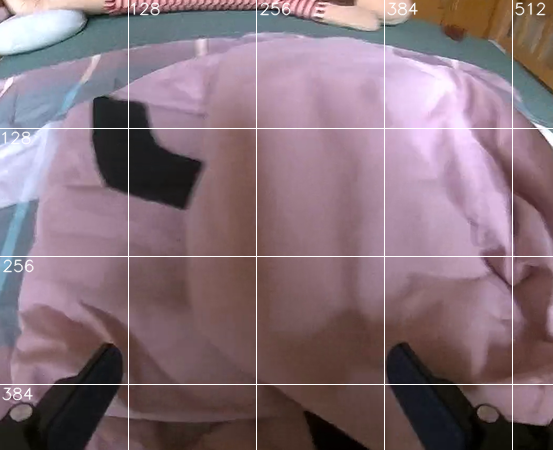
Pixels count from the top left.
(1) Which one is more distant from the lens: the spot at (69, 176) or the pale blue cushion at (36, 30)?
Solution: The pale blue cushion at (36, 30)
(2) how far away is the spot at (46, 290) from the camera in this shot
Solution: 15.1 cm
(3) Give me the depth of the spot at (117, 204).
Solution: 17.0 cm
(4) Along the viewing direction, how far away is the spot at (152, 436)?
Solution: 12.0 cm
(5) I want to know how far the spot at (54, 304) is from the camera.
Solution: 14.8 cm
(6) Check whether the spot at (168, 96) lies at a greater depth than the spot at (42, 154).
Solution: Nope
